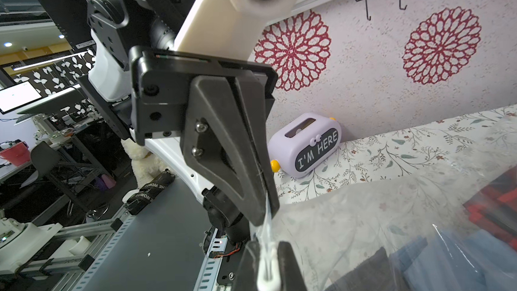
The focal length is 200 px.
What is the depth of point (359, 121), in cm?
63.4
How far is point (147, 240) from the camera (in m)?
0.559
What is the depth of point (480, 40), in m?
0.493
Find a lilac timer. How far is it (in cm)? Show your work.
Pixel: (307, 140)
Opposite edges: (288, 124), (318, 164)
Span in pixels = sqrt((318 - 288)**2 + (164 - 124)**2) = 50 px
Real span ~ 13.2 cm
Depth = focal length * real span / span in pixels = 200 * 13.2 / 50 = 52.8 cm
